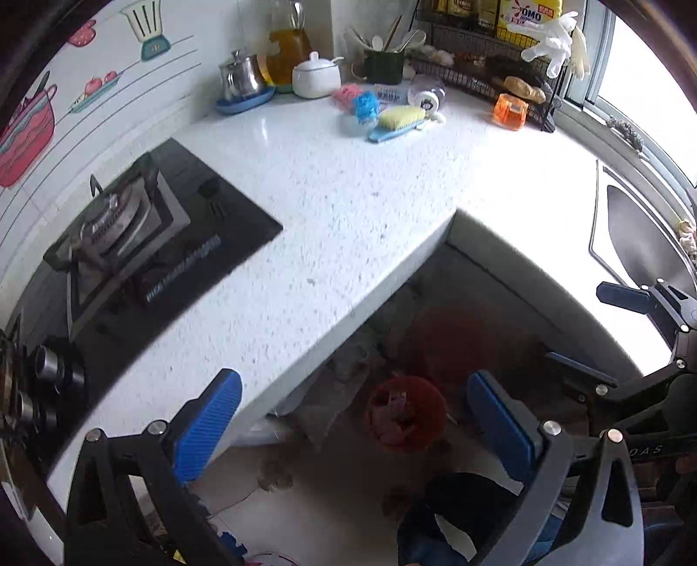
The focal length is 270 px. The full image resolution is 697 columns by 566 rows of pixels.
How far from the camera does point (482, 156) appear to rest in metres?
0.30

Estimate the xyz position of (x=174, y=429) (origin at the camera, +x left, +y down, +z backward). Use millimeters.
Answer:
(56, 43, -62)

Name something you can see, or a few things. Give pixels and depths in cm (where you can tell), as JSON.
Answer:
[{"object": "red bin", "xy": [404, 413], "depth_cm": 80.5}, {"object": "gas stove", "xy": [130, 235], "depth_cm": 22.5}, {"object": "white speckled countertop", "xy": [348, 196], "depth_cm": 25.1}, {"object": "steel sink", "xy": [641, 235]}, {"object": "scrub brush", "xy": [399, 119], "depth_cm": 29.7}]

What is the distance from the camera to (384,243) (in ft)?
0.72

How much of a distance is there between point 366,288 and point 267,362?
89mm

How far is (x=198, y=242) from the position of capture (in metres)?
0.22

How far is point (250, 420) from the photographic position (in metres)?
0.18

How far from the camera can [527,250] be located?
21.5cm

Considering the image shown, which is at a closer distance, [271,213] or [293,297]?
[293,297]

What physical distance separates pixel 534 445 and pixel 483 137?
0.42 metres

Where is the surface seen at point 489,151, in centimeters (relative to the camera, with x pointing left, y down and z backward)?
(-19.6, -20.2, -30.6)

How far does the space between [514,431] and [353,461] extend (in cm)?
88.0

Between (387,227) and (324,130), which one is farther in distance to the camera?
(324,130)

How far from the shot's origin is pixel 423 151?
11.63 inches

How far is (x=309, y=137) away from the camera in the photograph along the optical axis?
1.048 feet

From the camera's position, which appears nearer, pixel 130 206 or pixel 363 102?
pixel 130 206

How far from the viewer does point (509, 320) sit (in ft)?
0.96

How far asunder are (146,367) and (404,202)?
11.01 inches
